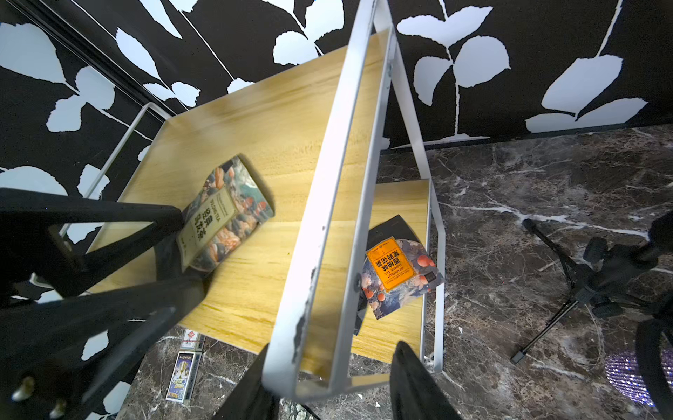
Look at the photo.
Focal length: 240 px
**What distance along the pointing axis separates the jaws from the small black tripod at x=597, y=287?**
12.6 cm

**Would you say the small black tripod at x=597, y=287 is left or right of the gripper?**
Right

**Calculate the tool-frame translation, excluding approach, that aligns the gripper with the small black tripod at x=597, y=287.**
27.1 cm right and 8.2 cm down

